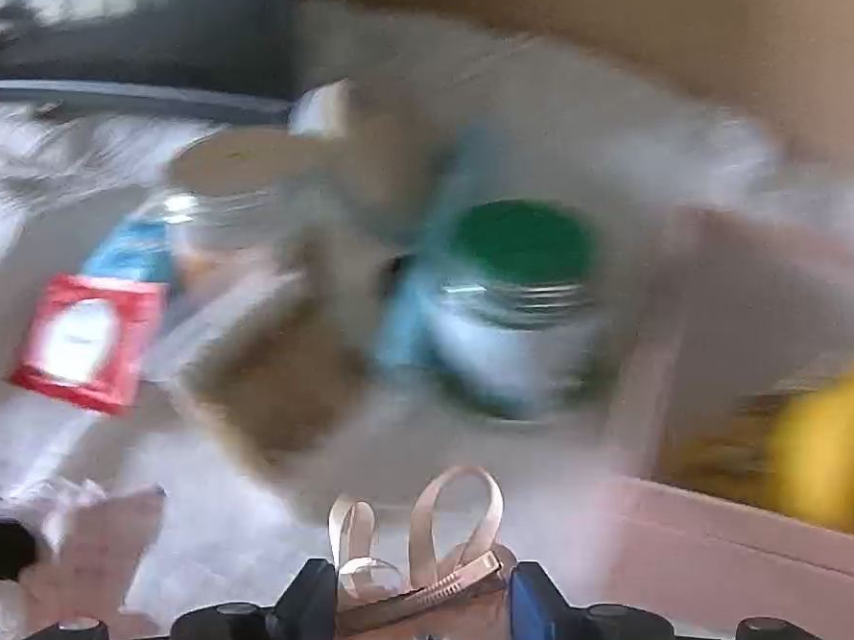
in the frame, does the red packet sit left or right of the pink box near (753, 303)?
Left
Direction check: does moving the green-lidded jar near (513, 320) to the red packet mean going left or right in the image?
Left
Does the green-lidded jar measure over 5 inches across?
No
